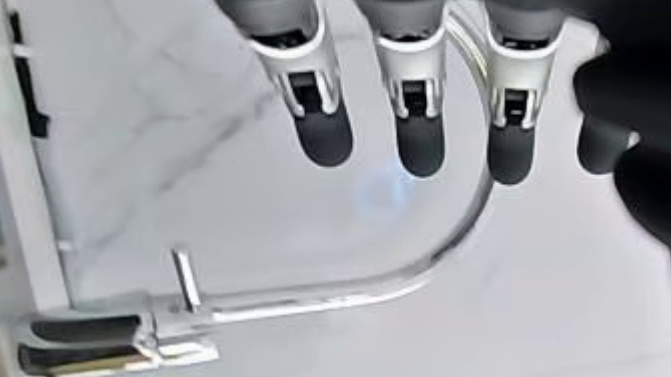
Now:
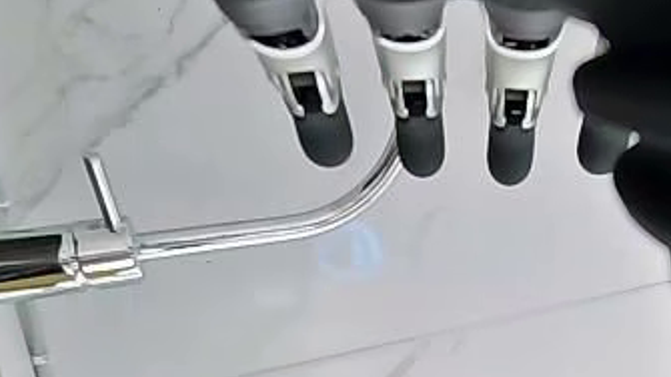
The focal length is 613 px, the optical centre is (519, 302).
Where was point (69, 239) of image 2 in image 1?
[147, 319]
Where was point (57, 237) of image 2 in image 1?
[135, 318]
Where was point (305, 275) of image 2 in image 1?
[366, 322]
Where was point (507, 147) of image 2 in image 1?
on the gripper
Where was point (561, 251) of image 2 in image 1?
[623, 304]
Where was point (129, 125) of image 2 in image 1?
[203, 167]
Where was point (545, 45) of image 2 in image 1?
on the gripper
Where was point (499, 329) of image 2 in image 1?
out of view
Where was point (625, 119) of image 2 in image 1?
on the gripper
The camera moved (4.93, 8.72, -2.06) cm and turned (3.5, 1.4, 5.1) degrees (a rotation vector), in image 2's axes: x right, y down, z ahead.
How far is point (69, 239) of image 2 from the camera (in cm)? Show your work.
Match in image 1: (147, 319)
Lens distortion: small
Without the rotation = (147, 319) rotated by (-3.5, -1.4, -5.1) degrees = (129, 392)
Parallax in y = 392 − 239 = 153 px
Pixels from centre = 392 − 302 = 90 px
Depth = (focal length × move down − pixels from centre × move ahead) ÷ parallax = (613 × 8.72 − 90 × (-2.06)) ÷ 153 = (5345.36 − (-185.4)) ÷ 153 = 5530.76 ÷ 153 = 36.1 cm
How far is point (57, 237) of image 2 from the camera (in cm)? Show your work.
Match in image 1: (135, 318)
Lens distortion: small
Without the rotation = (135, 318) rotated by (-3.5, -1.4, -5.1) degrees = (116, 392)
Parallax in y = 392 − 237 = 155 px
Pixels from centre = 392 − 302 = 90 px
Depth = (focal length × move down − pixels from centre × move ahead) ÷ parallax = (613 × 8.72 − 90 × (-2.06)) ÷ 155 = (5345.36 − (-185.4)) ÷ 155 = 5530.76 ÷ 155 = 35.7 cm
